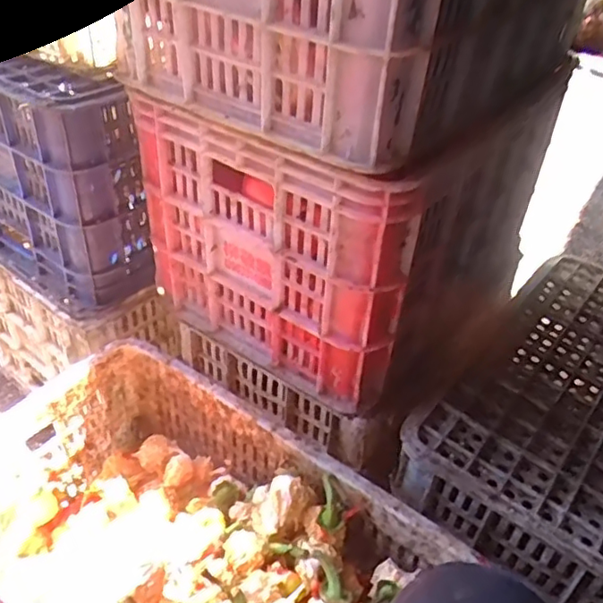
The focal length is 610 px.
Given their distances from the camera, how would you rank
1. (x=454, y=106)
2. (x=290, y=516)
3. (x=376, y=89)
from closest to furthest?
(x=376, y=89)
(x=454, y=106)
(x=290, y=516)

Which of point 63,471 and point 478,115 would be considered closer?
point 478,115

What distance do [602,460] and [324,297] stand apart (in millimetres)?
370

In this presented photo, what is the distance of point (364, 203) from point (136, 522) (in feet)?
1.514

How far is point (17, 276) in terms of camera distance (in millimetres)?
862

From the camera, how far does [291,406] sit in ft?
2.511

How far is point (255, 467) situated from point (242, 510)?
0.057 meters

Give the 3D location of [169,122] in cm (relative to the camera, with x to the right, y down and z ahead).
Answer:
(-13.4, -18.3, 61.7)

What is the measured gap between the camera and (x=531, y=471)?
2.189 ft

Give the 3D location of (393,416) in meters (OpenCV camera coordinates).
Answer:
(0.109, 0.137, 0.722)

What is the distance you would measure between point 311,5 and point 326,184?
5.56 inches

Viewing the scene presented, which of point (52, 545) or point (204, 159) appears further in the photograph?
point (52, 545)

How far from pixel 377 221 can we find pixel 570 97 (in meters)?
2.325

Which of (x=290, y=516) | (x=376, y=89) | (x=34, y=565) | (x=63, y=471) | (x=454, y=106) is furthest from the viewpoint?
(x=63, y=471)

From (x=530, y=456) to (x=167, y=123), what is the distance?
0.536 metres

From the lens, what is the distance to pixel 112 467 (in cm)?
78.2

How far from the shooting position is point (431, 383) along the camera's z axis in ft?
2.384

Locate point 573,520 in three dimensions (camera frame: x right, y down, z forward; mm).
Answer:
(278, 224, 620)

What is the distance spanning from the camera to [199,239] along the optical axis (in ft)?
2.298

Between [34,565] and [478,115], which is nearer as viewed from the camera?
[478,115]

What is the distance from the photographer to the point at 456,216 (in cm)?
63.4

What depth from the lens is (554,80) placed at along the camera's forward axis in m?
0.714

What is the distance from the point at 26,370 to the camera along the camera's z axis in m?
1.018
